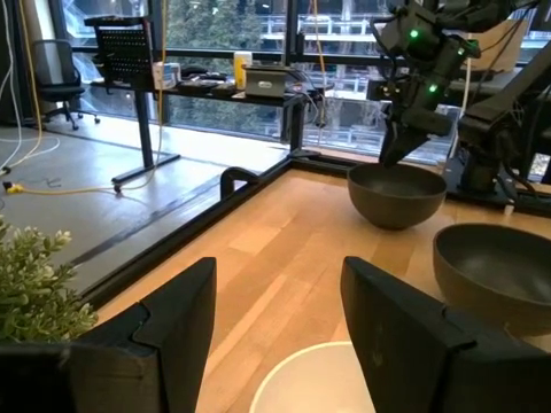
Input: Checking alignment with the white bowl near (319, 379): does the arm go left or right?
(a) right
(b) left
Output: a
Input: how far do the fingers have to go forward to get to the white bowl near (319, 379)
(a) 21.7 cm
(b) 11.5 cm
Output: b
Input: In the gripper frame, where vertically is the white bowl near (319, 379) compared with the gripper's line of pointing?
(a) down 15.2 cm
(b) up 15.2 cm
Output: a
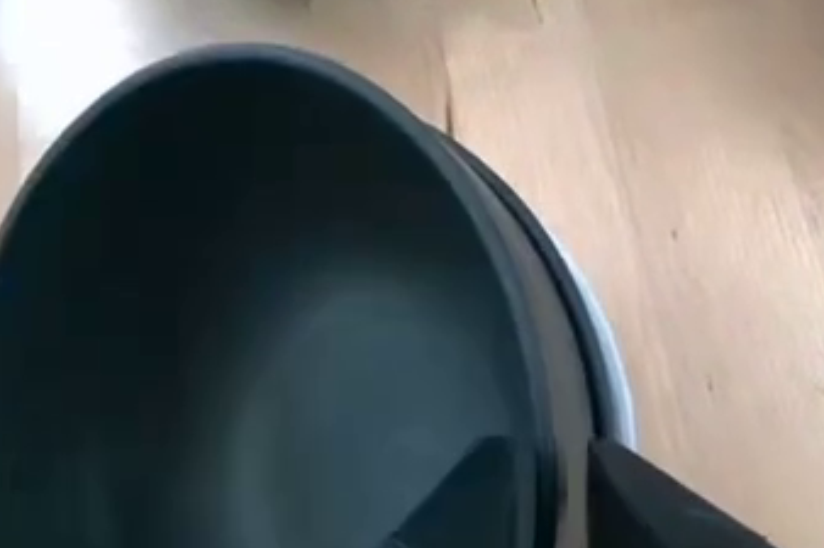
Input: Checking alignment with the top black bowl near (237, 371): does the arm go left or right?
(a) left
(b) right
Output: a
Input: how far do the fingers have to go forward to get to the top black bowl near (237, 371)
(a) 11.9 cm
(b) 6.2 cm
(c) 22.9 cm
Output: b
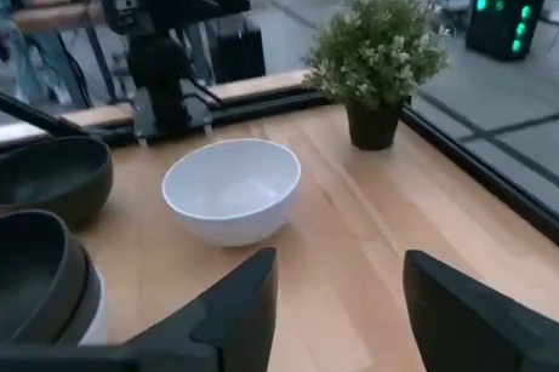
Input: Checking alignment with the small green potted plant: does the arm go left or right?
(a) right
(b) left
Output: a
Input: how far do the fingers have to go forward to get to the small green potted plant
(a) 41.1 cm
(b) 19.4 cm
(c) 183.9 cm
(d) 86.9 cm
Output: a
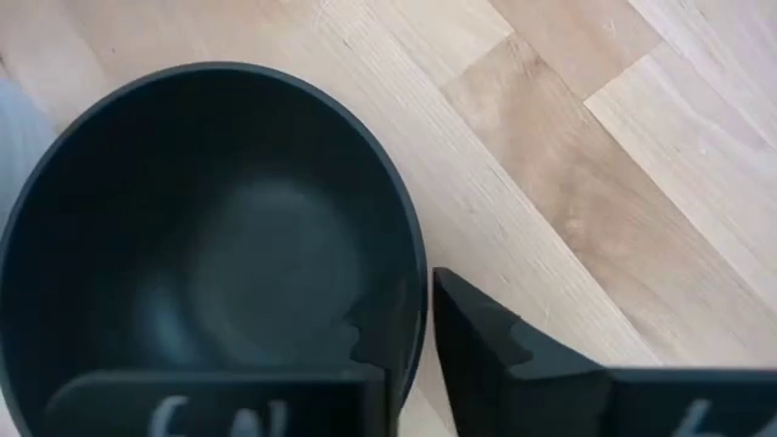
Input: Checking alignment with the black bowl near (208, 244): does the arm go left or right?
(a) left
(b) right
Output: a
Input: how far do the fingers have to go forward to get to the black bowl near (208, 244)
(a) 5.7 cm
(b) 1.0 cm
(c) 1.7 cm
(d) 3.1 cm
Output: a
